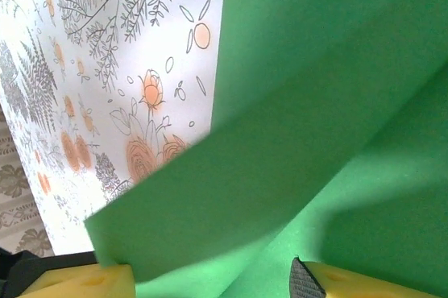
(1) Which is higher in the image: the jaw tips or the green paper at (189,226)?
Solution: the green paper at (189,226)
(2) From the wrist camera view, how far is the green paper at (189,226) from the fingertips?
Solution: 1.8 centimetres
